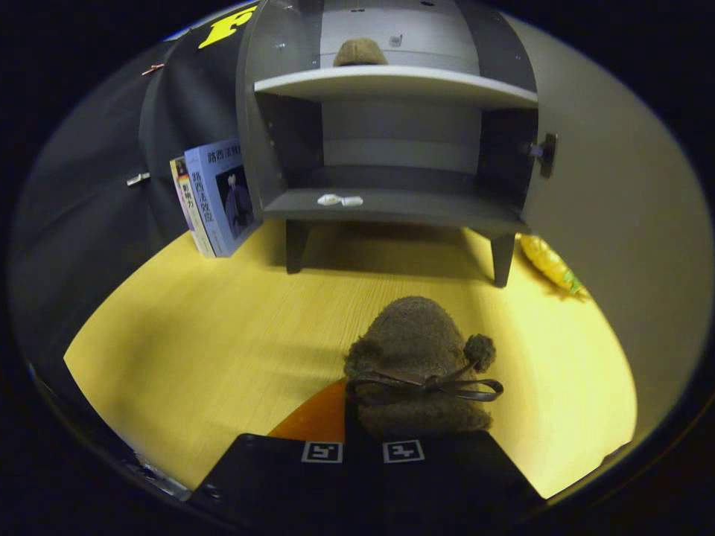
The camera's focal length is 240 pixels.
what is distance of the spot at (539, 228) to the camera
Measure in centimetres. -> 21.6 centimetres
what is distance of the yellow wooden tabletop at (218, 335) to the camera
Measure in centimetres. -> 26.4 centimetres
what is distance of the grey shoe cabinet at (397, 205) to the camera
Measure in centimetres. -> 27.5 centimetres
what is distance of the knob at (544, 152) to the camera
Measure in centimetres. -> 17.4 centimetres
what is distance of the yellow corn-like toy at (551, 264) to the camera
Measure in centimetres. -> 30.0 centimetres
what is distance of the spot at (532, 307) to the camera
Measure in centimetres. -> 27.9 centimetres
